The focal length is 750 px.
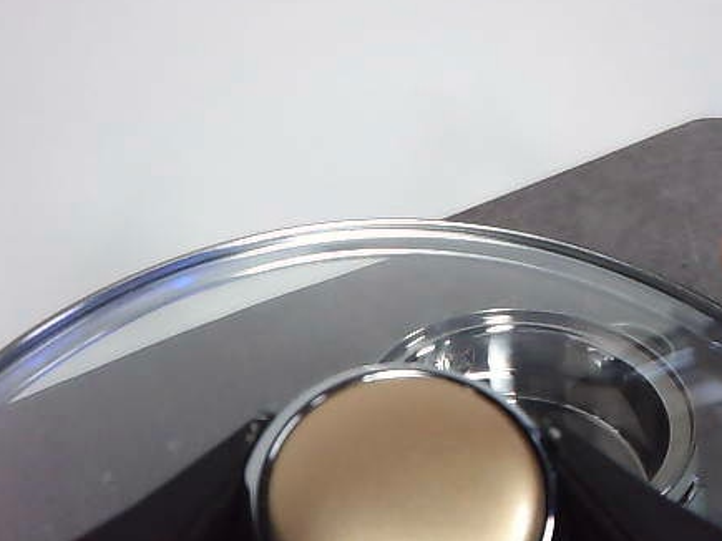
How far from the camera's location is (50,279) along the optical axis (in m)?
0.824

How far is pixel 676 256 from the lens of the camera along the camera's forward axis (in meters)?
0.870

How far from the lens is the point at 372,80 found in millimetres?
889

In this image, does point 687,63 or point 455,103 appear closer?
point 455,103

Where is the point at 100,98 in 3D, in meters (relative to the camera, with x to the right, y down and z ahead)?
(-0.255, -0.169, 0.761)

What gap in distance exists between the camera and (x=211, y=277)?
0.207m

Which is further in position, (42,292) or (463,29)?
(463,29)

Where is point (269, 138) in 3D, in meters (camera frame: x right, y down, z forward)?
(-0.103, -0.150, 0.864)

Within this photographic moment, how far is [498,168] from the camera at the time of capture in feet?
3.415

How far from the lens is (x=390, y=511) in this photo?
0.309ft

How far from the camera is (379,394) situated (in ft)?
0.359

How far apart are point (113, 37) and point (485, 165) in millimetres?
502

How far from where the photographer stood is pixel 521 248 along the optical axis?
0.683 feet

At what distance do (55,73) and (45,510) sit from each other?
0.399 meters

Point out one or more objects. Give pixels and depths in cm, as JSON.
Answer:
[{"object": "lid", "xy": [375, 380], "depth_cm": 11.2}]

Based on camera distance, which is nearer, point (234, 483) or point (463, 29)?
point (234, 483)

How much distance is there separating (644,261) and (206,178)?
514 millimetres

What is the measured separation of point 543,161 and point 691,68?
28.1 centimetres
